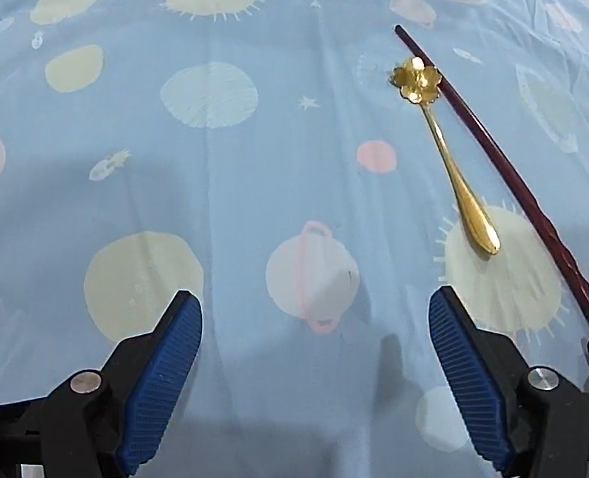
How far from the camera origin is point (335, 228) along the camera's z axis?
0.174 meters

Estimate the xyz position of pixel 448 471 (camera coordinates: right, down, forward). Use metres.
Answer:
(0.052, 0.083, 0.129)

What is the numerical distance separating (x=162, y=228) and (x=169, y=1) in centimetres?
16.7

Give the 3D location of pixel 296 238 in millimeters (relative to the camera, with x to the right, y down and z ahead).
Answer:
(1, 0, 170)

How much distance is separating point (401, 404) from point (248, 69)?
17.5 cm

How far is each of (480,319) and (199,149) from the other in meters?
0.138

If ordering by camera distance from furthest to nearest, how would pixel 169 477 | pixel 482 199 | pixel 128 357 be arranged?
pixel 482 199 → pixel 169 477 → pixel 128 357

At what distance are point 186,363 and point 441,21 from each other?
267 millimetres

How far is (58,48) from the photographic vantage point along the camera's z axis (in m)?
0.211

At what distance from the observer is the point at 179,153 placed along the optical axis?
183 millimetres

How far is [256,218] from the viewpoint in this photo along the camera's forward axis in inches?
6.79

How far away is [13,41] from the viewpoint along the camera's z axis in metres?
0.214

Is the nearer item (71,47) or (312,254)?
(312,254)

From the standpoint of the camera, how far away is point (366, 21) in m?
0.248

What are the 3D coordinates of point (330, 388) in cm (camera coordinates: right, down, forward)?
(1.2, 5.2, 14.3)

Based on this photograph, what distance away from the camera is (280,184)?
0.595ft

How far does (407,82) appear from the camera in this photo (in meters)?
0.219

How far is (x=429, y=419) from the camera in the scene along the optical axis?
0.139 m

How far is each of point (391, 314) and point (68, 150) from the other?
0.155 m

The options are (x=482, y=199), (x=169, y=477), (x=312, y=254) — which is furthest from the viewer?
(x=482, y=199)

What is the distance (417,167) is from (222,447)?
144 mm

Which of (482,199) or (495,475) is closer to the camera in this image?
(495,475)
